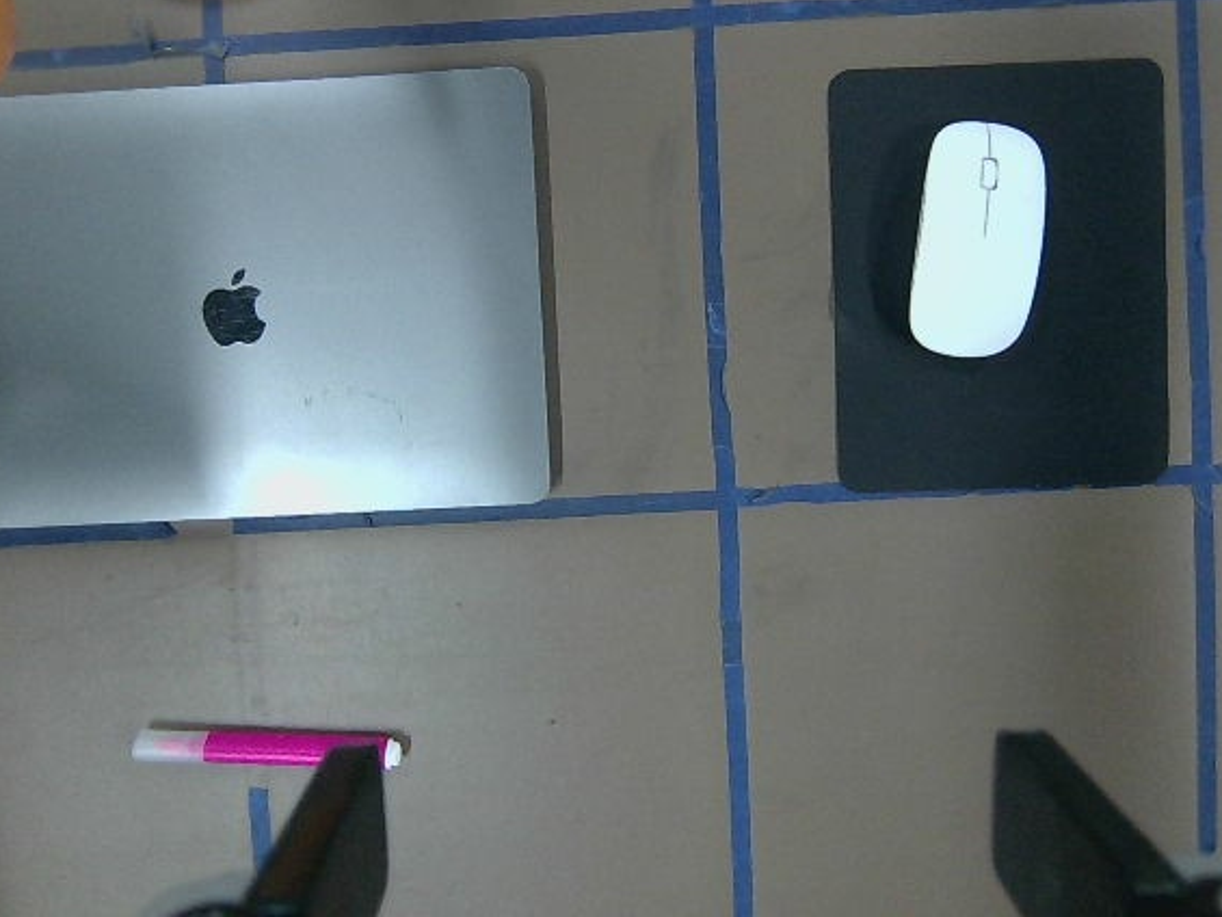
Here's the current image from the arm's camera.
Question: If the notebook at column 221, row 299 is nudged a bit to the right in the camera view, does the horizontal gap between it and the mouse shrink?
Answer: Yes

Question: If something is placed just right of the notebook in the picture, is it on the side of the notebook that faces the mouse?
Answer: Yes

